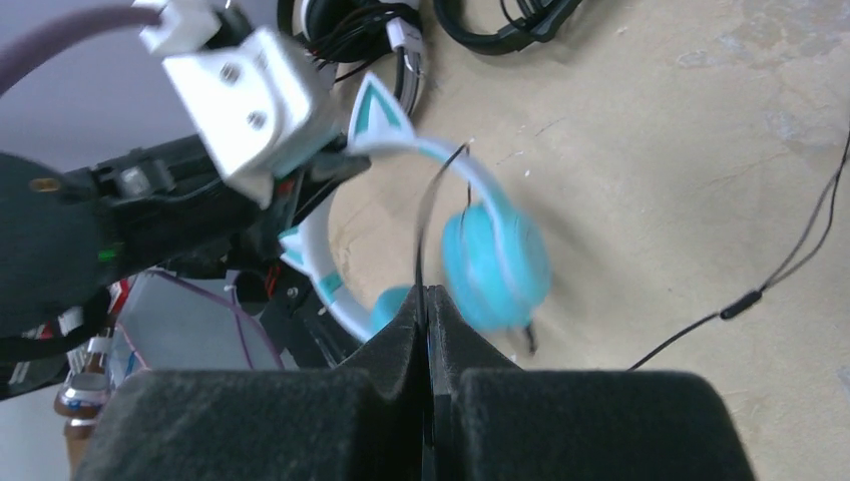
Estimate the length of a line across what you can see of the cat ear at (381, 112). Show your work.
Physical size ~ 4.2 cm
Endpoints: (381, 82), (381, 146)
Size in the image = 146 - 82 = 64 px
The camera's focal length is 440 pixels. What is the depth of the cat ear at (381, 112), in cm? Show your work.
Depth = focal length * physical size / size in the image = 440 * 4.2 / 64 = 28.9 cm
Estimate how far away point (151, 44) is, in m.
0.149
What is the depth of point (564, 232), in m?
0.370
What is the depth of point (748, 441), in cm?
28.5
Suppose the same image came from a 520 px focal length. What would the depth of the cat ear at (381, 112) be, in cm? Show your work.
Depth = focal length * physical size / size in the image = 520 * 4.2 / 64 = 34.1 cm
